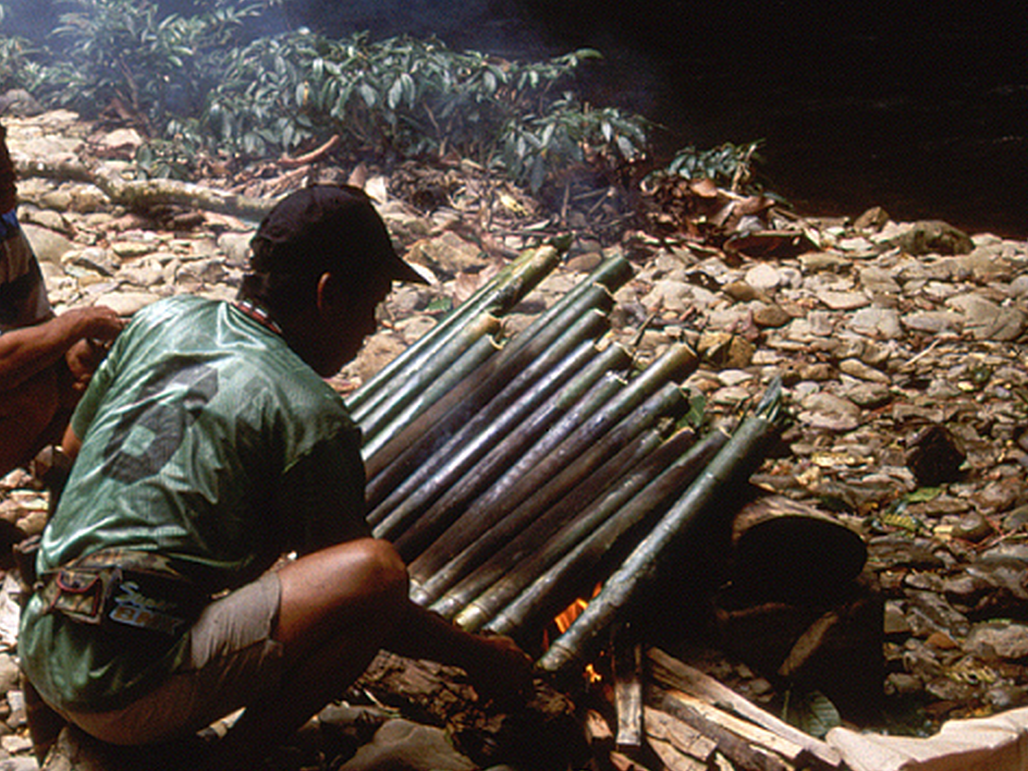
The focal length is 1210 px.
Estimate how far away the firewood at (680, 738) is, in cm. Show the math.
Edge pixels: (643, 717), (714, 752)
True size ≈ 16.5 cm
Size in pixels = sqrt((714 - 643)^2 + (752 - 717)^2) = 79 px
Depth = focal length * true size / size in pixels = 1210 * 16.5 / 79 = 252.7 cm
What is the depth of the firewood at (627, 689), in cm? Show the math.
Edge pixels: (625, 629), (627, 750)
True size ≈ 26.3 cm
Size in pixels = sqrt((627 - 625)^2 + (750 - 629)^2) = 121 px
Depth = focal length * true size / size in pixels = 1210 * 26.3 / 121 = 263.0 cm
